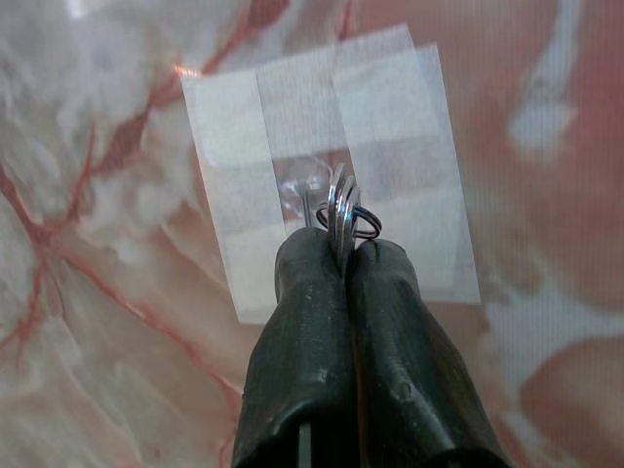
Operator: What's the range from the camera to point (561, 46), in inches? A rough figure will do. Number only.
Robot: 4
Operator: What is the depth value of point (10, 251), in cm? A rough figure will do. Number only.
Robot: 24
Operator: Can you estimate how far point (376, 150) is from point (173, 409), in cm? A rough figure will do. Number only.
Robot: 18
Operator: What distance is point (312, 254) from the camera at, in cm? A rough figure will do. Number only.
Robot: 9
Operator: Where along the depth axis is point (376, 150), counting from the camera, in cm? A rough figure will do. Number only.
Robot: 14
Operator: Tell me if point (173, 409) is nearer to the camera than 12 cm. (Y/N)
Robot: N
